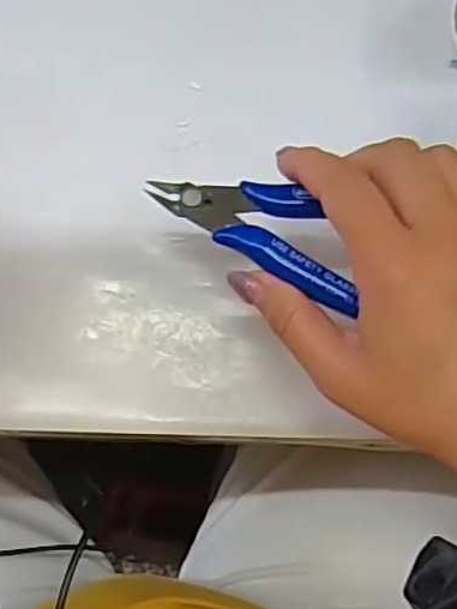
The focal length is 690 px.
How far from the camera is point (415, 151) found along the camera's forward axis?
10.47 inches

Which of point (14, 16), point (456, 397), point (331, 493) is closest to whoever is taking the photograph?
point (456, 397)

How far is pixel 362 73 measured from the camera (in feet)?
1.174

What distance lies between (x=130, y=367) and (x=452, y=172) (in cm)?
16.4

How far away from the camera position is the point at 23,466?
539 millimetres

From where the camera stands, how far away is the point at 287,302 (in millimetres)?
266

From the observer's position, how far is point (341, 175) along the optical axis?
263 millimetres

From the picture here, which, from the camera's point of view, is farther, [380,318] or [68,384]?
[68,384]

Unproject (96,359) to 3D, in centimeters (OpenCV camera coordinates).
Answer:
(-6.1, 2.6, 32.3)

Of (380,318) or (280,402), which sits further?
(280,402)

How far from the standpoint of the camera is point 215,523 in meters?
0.487

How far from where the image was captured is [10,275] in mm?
325

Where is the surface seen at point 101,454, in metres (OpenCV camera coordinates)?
(-0.185, 0.220, 1.002)

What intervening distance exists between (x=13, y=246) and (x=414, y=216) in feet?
0.607

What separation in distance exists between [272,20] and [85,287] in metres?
0.169

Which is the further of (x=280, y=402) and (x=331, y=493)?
(x=331, y=493)

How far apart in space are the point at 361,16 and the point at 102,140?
149 mm

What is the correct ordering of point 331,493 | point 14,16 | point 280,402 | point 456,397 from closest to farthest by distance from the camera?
point 456,397 → point 280,402 → point 14,16 → point 331,493

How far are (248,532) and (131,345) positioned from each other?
0.200m

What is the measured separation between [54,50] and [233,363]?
0.182 m

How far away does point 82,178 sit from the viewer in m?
0.339

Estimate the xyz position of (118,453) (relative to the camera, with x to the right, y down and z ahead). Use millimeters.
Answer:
(-160, 218, 1000)

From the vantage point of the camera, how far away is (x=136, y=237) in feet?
1.090
